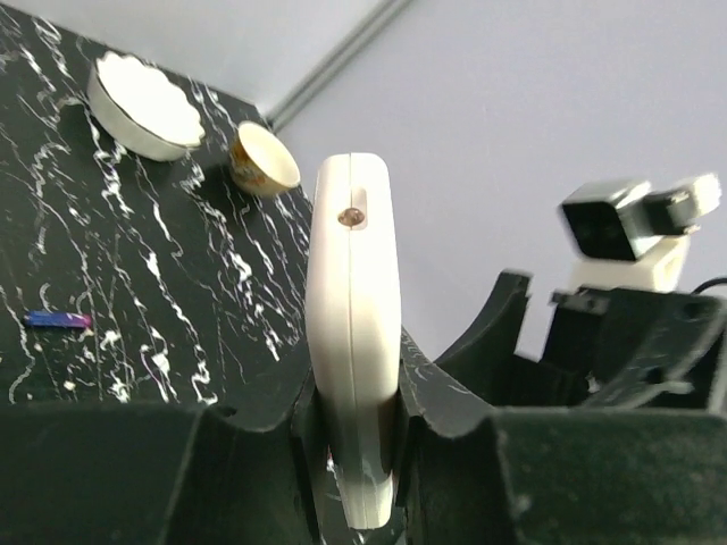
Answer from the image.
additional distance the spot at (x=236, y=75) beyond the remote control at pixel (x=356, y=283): 69.3 centimeters
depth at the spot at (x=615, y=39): 64.3 centimeters
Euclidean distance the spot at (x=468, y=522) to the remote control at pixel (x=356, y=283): 4.1 centimeters
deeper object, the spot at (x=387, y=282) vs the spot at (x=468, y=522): the spot at (x=387, y=282)
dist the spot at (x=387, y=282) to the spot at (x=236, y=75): 80.9 centimeters
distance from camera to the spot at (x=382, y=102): 81.3 centimeters
